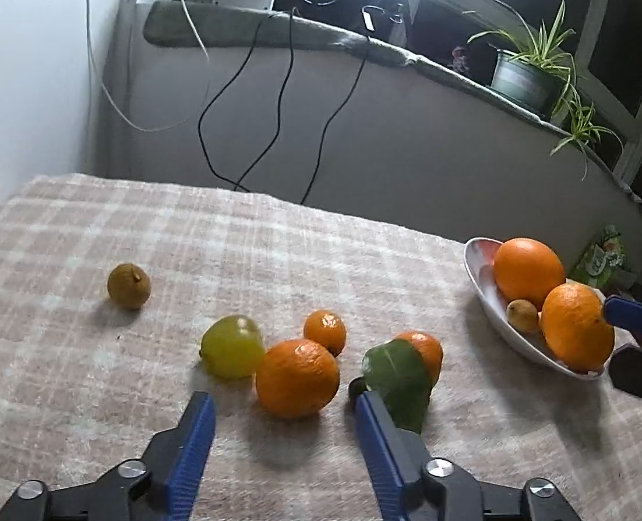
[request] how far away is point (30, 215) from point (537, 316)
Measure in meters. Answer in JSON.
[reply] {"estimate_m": 0.436}
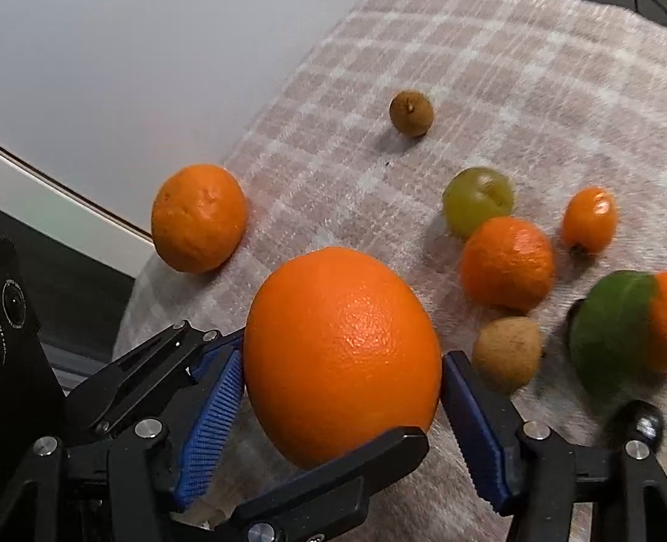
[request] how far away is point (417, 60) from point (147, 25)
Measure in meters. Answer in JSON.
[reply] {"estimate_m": 0.213}
